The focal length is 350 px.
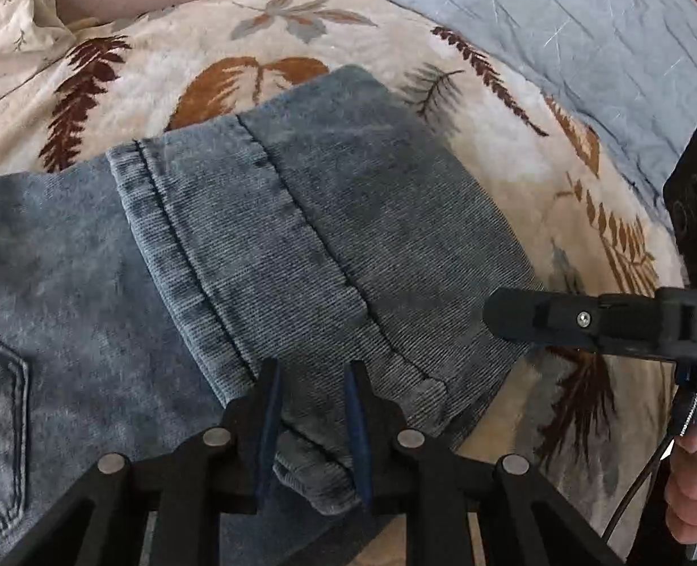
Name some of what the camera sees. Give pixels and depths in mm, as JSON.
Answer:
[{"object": "folded pants", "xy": [226, 254], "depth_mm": 123}, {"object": "leaf-print blanket", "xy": [516, 129], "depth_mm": 265}]

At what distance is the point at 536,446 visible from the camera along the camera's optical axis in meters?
0.138

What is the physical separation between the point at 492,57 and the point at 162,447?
51.1 centimetres

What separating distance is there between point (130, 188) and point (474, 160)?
0.692 ft

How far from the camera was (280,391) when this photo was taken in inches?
4.01

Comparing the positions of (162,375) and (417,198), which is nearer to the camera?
(162,375)

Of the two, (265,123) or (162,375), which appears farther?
(265,123)

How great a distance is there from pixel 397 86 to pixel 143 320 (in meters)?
0.243

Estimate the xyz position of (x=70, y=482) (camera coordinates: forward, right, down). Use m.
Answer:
(0.078, -0.096, 0.073)

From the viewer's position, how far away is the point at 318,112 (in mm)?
162

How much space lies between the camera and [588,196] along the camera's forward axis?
0.848 feet

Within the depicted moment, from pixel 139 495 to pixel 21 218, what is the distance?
0.150 m

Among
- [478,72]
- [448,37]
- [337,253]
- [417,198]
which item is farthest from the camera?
[448,37]

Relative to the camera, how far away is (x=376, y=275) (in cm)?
13.7

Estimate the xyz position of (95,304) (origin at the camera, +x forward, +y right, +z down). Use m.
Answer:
(0.111, -0.100, 0.009)

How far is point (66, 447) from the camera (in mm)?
84

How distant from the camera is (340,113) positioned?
165 millimetres

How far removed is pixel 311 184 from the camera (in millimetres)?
144
